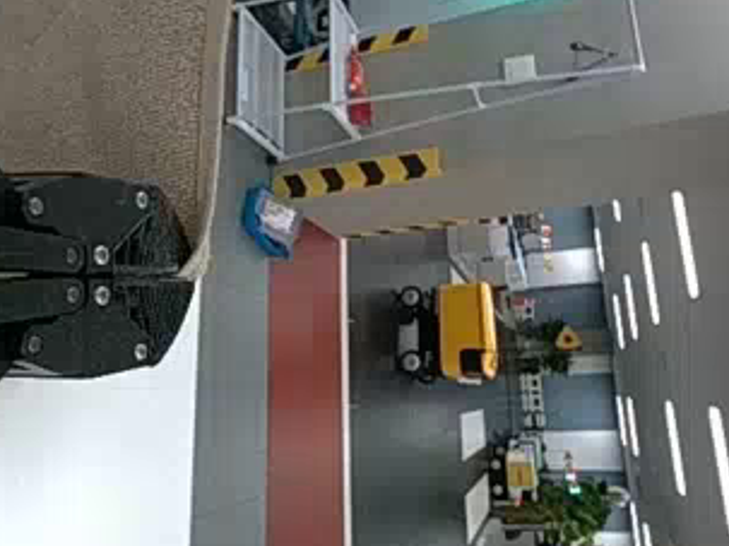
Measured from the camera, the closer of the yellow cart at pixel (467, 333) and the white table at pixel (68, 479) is the white table.
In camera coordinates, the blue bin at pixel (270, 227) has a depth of 2.24 meters.
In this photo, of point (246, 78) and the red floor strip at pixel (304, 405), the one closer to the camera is point (246, 78).
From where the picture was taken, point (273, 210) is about 2.25 meters away.
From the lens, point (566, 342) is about 13.76 meters away.
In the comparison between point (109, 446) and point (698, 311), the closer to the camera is point (109, 446).
